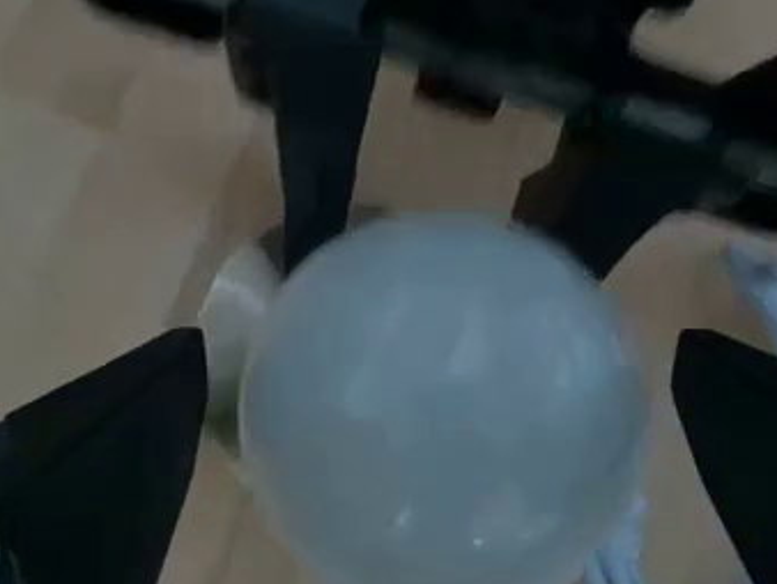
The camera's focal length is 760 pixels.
Prompt: What is the current distance between the fingertips and the globe at column 437, row 410?
Response: 1.1 centimeters.

